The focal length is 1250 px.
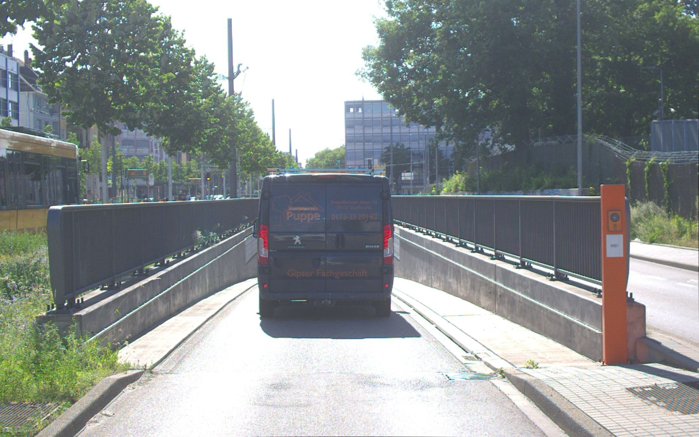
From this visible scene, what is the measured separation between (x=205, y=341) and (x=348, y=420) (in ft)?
21.0

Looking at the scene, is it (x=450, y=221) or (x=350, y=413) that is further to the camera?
(x=450, y=221)

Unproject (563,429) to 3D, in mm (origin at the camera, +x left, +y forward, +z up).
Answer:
(-1520, 8768, -1501)

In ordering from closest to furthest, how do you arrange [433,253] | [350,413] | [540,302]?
[350,413] → [540,302] → [433,253]

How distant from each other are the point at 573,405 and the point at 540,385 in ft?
3.73

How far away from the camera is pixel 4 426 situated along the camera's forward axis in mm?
7781

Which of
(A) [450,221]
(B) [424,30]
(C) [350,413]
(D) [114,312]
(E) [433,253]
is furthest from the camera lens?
(B) [424,30]

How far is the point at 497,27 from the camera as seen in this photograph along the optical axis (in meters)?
65.0

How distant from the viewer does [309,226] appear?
58.6 ft

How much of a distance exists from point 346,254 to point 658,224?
886 inches

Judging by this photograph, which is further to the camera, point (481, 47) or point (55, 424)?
point (481, 47)

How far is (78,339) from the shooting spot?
38.1 ft

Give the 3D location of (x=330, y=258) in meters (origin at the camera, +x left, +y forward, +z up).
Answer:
(0.25, 17.86, -0.63)

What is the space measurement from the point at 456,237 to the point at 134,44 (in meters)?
8.55

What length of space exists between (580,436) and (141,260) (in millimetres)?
9176

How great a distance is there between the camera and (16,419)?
857 cm

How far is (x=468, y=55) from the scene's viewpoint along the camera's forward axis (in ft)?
226

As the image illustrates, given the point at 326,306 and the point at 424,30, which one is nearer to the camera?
the point at 326,306

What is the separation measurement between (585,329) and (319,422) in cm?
465

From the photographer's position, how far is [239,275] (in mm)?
31248

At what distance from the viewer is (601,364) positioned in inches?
481

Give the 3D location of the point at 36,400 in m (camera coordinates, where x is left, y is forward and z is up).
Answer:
(2.31, 9.29, -1.37)

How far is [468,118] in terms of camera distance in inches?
2714
